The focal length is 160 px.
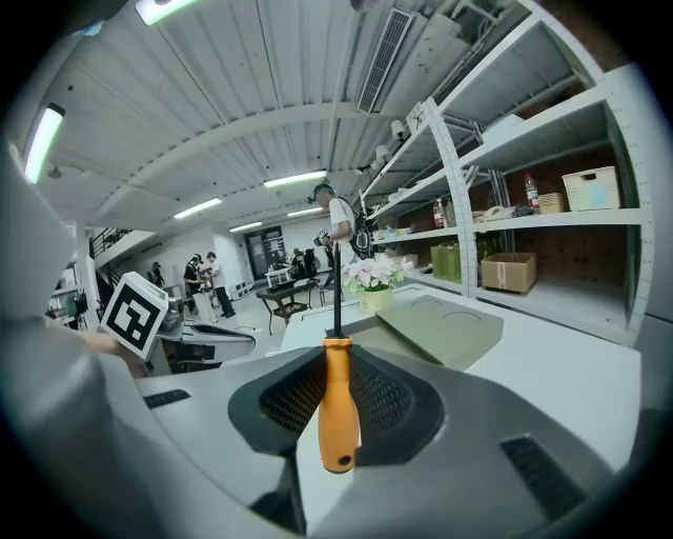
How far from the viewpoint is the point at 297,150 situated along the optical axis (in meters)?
2.39

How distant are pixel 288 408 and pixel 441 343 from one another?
0.26 m

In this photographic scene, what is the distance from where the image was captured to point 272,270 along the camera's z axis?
441.8 centimetres

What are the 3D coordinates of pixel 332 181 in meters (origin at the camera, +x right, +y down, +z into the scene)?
(-0.119, -2.404, 4.049)

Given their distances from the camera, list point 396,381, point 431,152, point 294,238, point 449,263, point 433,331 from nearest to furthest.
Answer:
point 396,381 < point 433,331 < point 449,263 < point 431,152 < point 294,238

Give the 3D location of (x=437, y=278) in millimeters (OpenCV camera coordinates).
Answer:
(876, 78, 1254)

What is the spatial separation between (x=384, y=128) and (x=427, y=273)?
2.47 meters

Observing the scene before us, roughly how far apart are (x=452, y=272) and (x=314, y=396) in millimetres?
1344

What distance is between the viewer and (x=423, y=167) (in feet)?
5.57

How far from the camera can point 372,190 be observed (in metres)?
2.33

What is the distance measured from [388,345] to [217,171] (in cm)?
356.8

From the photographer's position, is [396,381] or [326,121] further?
[326,121]

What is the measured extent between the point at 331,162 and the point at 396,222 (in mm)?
1889

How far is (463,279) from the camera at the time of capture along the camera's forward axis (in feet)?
3.11

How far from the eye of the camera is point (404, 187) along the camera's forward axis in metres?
2.30

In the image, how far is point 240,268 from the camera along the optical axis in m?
4.68

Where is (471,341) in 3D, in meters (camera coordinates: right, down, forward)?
(0.222, 0.119, 0.204)

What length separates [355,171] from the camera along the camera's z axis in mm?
2464

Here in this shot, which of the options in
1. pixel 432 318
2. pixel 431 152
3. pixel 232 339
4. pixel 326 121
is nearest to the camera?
pixel 232 339

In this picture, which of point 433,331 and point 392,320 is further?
point 392,320

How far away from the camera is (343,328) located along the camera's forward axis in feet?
1.31

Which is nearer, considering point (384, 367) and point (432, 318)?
point (384, 367)

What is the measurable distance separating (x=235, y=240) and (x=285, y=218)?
1.89 meters
